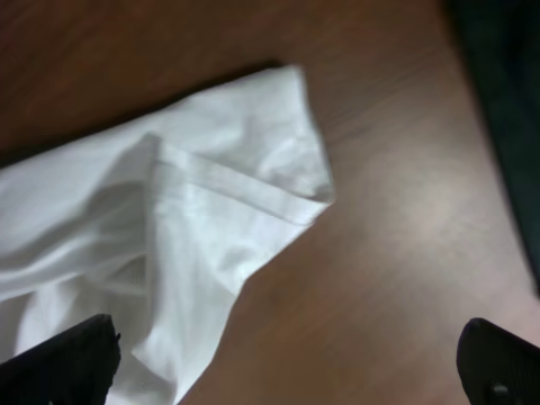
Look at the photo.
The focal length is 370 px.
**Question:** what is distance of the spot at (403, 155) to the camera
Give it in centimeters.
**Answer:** Its depth is about 26 centimeters.

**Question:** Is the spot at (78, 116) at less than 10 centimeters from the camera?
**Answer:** No.

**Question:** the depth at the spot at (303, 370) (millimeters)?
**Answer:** Roughly 288 millimeters.

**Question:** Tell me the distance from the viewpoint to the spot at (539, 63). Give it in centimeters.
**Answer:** I'd estimate 26 centimeters.

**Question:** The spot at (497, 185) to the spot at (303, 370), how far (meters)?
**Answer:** It's about 0.21 meters.

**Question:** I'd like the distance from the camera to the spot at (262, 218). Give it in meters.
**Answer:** Somewhere near 0.25 meters.

